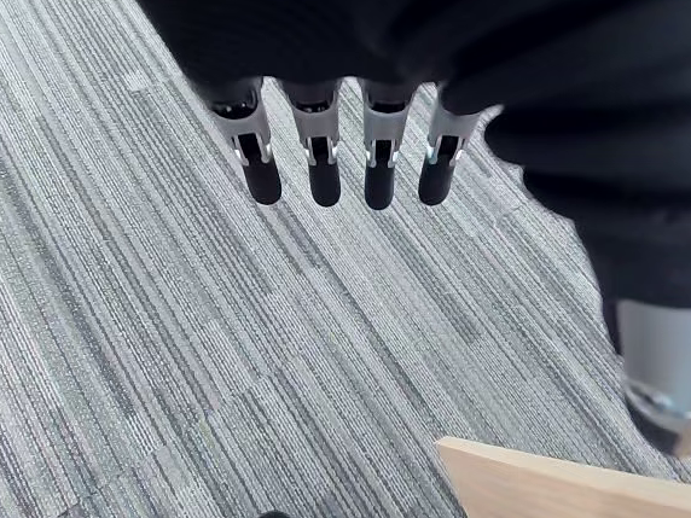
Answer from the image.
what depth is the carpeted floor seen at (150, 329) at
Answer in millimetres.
About 452 millimetres from the camera.
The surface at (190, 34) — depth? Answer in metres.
About 0.063 metres from the camera.
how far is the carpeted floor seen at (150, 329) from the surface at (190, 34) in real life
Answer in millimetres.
I get 457 millimetres.
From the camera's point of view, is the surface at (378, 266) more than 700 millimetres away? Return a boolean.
False
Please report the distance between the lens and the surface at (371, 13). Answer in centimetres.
Approximately 5.2 centimetres.
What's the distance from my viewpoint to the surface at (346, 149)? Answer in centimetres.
Roughly 58.2 centimetres.
